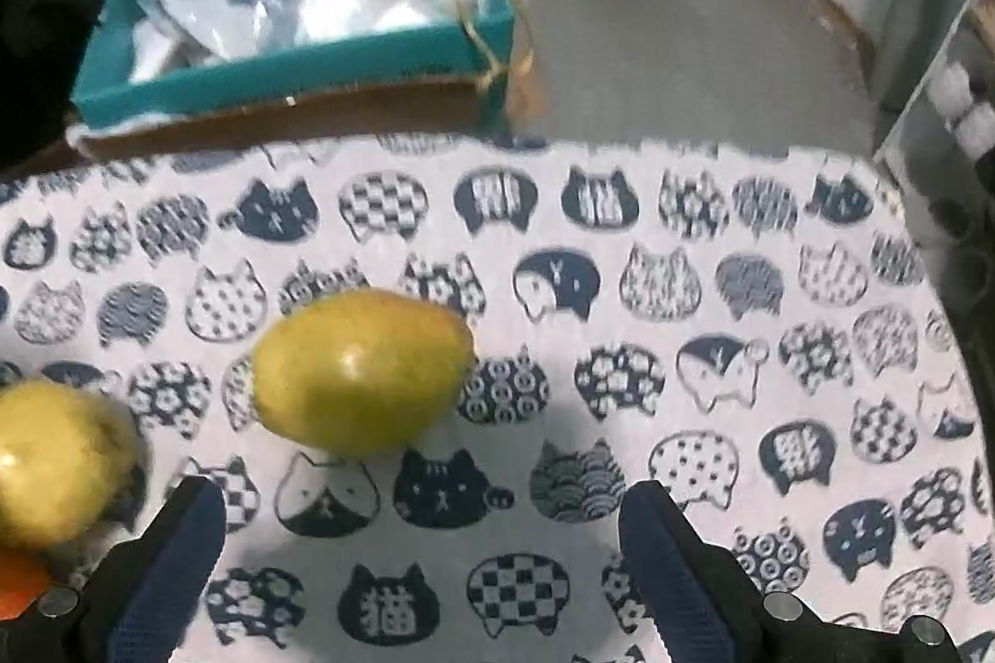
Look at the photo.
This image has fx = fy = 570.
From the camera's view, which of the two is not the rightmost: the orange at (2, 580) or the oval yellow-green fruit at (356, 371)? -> the orange
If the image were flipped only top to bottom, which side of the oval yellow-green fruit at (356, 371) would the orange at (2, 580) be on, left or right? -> left
